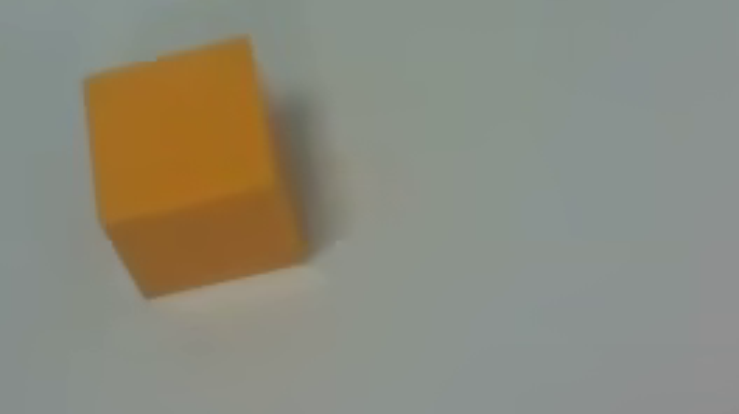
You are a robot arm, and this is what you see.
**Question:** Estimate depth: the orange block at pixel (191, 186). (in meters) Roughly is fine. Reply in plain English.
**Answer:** From where the picture was taken, the orange block at pixel (191, 186) is about 0.32 m away.

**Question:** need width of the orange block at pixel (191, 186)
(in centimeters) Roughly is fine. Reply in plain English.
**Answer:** The span of the orange block at pixel (191, 186) from edge to edge is 4 cm.

